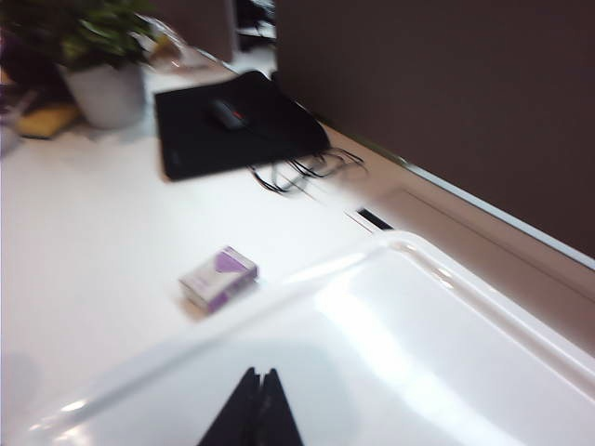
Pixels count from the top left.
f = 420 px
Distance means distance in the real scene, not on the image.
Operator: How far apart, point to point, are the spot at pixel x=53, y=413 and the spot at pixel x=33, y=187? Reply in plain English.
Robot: From the spot at pixel x=53, y=413 to the spot at pixel x=33, y=187 it is 0.424 metres.
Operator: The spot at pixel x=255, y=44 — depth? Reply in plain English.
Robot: The depth of the spot at pixel x=255, y=44 is 1.188 metres.
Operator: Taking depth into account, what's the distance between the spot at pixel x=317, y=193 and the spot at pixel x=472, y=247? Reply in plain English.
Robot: In the real scene, the spot at pixel x=317, y=193 and the spot at pixel x=472, y=247 are separated by 0.227 metres, point to point.
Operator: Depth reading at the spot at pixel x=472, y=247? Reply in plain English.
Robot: The spot at pixel x=472, y=247 appears at a camera distance of 0.524 metres.
